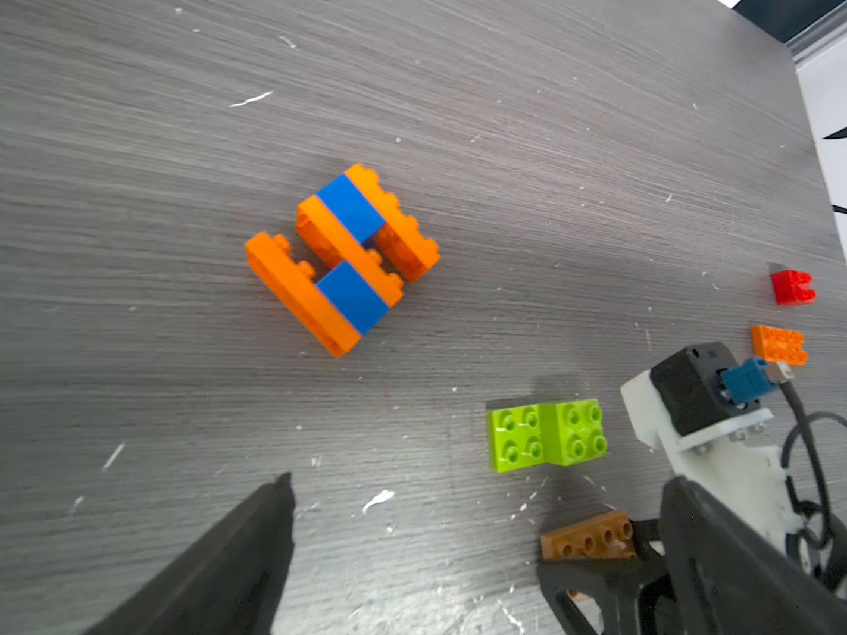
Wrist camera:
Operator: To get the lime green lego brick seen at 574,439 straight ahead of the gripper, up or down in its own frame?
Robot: You'd move down.
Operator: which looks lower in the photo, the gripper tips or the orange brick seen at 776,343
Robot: The gripper tips are lower in the photo.
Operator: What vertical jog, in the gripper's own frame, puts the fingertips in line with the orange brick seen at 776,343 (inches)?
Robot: Shift 5.2 in down.
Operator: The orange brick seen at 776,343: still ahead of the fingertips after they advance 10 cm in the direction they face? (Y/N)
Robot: Y.
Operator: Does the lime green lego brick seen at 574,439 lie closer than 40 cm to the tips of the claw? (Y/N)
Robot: Y.
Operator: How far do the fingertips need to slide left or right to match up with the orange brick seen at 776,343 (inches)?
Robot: My estimate is 11.5 in to the right.
